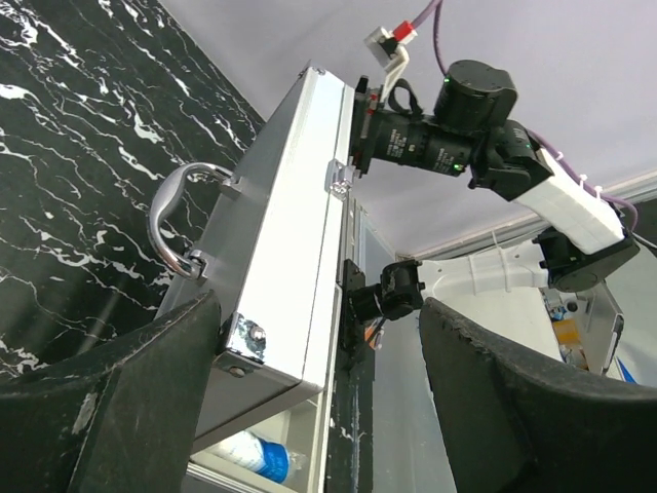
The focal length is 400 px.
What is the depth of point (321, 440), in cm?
38.0
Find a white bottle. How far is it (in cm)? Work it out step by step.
Position in the image: (265, 457)
Opposite edges: (250, 470), (263, 440)
Size in pixels = sqrt((263 - 250)^2 + (470 - 440)^2) = 33 px
True size: about 2.7 cm
Distance from the camera = focal length * true size / size in pixels = 400 * 2.7 / 33 = 32.7 cm
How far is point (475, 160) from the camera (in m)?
0.43
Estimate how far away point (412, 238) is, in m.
1.04
